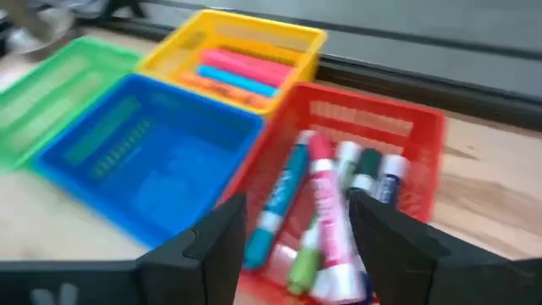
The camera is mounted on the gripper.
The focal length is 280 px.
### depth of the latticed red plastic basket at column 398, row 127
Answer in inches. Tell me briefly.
It's 8.0 inches away.

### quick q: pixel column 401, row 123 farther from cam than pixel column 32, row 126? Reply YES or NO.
NO.

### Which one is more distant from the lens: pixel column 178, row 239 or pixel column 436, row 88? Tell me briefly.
Pixel column 436, row 88 is further away.

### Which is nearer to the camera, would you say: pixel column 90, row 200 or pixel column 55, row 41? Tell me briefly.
Should be pixel column 90, row 200.

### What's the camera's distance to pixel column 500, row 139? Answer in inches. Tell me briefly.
9.0 inches from the camera.

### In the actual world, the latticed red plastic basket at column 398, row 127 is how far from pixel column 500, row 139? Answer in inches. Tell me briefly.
I'd say 4.0 inches.

